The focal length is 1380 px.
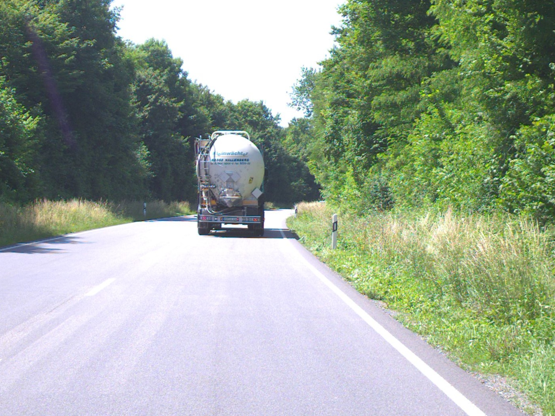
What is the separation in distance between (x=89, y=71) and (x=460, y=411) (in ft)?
228

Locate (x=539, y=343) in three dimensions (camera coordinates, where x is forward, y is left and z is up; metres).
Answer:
(13.92, -2.64, -1.36)

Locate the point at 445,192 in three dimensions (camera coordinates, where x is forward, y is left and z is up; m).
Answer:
(43.48, -5.30, 0.50)

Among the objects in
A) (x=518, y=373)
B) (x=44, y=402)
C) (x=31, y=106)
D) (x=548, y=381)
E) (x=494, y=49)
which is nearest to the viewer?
(x=44, y=402)

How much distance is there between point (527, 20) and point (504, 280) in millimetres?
14342

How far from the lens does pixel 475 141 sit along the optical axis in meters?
37.6

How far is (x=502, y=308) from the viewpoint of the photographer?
1616 cm

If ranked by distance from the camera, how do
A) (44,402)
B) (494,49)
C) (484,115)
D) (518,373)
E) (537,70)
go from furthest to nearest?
(484,115)
(494,49)
(537,70)
(518,373)
(44,402)

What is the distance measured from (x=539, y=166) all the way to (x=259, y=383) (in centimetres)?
1691

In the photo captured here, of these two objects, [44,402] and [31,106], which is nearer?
[44,402]

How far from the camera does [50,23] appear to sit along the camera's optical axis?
7809cm

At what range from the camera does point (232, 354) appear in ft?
43.2

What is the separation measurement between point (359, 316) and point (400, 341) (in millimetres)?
2955

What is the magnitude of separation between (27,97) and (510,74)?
47.6 metres

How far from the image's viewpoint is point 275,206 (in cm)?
5172

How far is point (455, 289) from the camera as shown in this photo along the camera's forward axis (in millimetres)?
20299

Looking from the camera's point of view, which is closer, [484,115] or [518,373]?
[518,373]

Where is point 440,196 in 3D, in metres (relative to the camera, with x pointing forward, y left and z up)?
(43.43, -5.13, 0.37)

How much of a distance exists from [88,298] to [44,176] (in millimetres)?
51965

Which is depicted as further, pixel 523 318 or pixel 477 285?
pixel 477 285

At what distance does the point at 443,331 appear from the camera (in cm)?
1559

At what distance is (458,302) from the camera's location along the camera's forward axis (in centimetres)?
1833

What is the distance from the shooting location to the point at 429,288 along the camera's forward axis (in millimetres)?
21024
